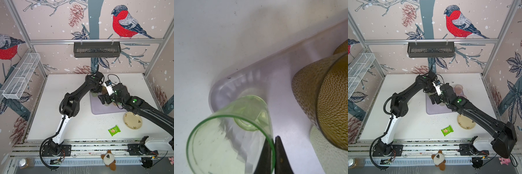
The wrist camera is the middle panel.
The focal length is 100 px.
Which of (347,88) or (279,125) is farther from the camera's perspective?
(279,125)

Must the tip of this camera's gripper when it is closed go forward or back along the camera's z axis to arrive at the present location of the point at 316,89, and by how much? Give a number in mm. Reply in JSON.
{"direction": "back", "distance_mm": 27}

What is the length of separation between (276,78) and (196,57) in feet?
0.41

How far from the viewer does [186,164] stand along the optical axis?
18.5 cm

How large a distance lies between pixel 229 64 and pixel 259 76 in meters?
0.05

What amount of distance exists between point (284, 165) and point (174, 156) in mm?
207

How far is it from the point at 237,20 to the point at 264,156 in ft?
0.54

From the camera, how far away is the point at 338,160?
10.4cm

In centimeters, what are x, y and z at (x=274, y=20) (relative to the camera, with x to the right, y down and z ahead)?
(2.1, -9.7, 14.8)

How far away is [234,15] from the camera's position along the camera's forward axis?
14.9 cm

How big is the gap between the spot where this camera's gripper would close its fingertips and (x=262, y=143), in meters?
0.05

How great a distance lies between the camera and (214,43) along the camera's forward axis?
0.15 metres

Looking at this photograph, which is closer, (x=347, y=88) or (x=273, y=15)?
(x=347, y=88)

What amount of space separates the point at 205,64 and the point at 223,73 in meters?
0.03

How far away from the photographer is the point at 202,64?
16.0cm

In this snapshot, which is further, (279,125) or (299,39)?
(279,125)

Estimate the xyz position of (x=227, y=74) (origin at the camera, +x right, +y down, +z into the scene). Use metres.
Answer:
(-0.052, -0.018, 0.161)

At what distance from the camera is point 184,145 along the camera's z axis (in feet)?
0.59

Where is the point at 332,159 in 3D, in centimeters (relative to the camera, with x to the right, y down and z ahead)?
(8.7, 8.3, 11.2)

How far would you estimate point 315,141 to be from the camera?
0.15m

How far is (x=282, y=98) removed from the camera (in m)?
0.16

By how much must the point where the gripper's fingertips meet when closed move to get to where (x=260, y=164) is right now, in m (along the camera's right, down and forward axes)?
(-0.011, -0.002, -0.031)

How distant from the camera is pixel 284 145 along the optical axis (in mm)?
178

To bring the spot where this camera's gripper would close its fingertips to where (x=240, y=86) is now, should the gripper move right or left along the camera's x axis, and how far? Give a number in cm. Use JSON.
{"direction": "left", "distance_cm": 4.3}

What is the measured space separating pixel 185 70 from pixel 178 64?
1.2cm
